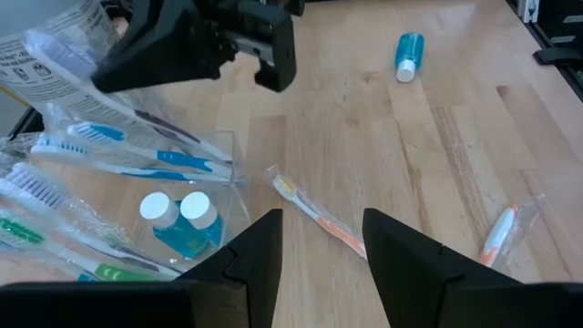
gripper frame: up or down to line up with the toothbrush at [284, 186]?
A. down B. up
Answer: A
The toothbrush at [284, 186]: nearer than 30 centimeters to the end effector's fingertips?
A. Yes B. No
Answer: A
